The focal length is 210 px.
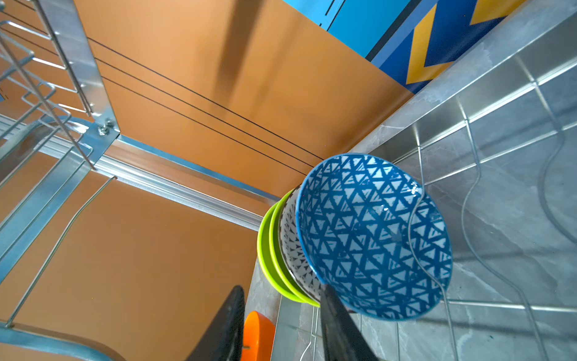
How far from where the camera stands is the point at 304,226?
0.169 m

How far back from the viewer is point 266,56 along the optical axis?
1.029 feet

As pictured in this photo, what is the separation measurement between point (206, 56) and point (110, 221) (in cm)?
56.0

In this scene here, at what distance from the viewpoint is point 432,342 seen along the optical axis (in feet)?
0.559

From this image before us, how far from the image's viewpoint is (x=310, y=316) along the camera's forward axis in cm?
31.9

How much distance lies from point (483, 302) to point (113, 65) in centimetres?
58.0

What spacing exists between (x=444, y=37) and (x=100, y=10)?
1.581 feet

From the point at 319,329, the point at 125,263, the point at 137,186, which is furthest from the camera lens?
the point at 137,186

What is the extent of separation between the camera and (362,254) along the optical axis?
18.4 cm

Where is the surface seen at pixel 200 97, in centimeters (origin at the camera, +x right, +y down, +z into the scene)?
(-17.1, -14.9, 39.4)

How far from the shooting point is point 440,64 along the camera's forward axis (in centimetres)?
28.5

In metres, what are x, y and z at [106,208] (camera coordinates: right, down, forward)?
(-0.544, 0.077, 0.599)

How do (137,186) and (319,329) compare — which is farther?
(137,186)

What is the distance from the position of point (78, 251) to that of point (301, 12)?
2.440 feet

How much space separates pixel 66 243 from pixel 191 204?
317mm

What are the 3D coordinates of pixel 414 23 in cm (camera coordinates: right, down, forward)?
(15.3, -17.8, 25.5)

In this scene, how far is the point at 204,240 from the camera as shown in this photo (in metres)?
0.685

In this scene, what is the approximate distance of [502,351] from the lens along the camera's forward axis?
13.7 cm

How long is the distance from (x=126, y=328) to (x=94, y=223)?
28.1 cm

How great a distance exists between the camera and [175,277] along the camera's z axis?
2.002ft

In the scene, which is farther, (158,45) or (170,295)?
(170,295)

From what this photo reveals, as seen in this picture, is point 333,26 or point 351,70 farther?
point 351,70

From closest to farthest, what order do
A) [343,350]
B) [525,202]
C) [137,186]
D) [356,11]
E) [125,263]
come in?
1. [343,350]
2. [525,202]
3. [356,11]
4. [125,263]
5. [137,186]
